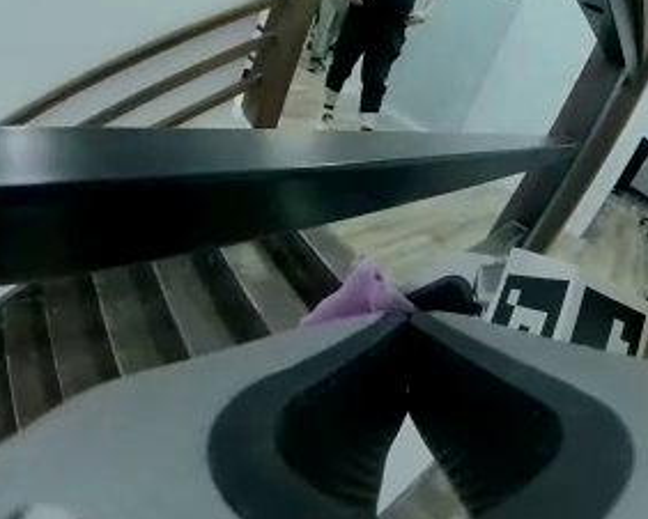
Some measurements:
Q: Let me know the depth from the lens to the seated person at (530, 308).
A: No seated person in view, so I can't say.
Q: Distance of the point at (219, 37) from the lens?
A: 1.33 meters
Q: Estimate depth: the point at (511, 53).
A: 2.15 meters
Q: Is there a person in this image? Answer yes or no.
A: yes
